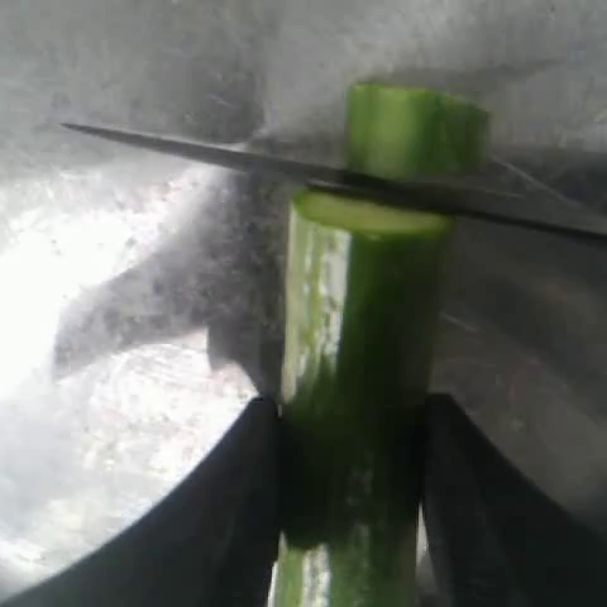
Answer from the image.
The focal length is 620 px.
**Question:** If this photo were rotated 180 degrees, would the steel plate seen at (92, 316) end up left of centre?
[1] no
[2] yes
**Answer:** [1]

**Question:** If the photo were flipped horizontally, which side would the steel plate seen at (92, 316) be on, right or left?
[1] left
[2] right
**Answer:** [2]

